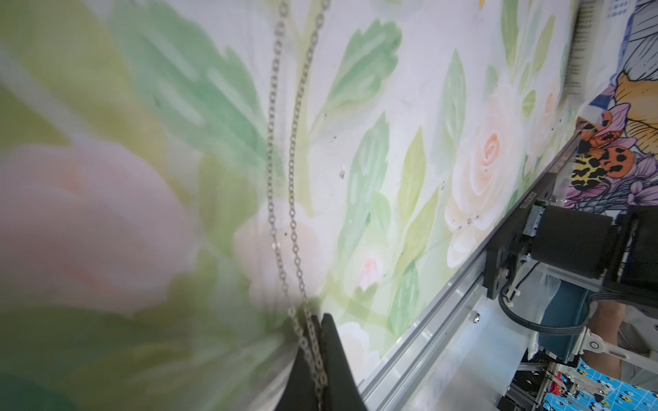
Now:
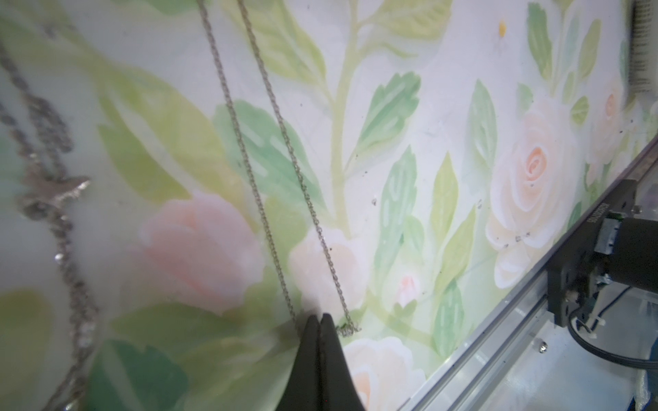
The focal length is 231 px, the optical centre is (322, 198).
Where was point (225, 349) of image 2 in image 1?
[139, 360]
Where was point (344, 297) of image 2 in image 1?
[305, 284]
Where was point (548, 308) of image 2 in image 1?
[483, 284]
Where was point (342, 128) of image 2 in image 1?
[309, 75]
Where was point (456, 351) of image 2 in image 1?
[407, 330]
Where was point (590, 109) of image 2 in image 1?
[535, 104]
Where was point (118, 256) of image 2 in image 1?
out of view
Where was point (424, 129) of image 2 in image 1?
[400, 95]
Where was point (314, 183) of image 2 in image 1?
[270, 143]
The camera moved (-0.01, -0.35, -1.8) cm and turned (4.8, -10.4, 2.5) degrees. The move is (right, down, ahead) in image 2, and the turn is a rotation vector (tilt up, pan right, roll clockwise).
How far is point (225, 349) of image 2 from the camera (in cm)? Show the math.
Same point in image 1: (139, 360)
Lens distortion: small, but non-square pixels can throw off triangulation
Depth by eye ≈ 8.2 cm
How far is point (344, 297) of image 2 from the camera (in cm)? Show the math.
Same point in image 1: (305, 284)
Lens distortion: small, but non-square pixels can throw off triangulation
Depth by eye ≈ 10.4 cm
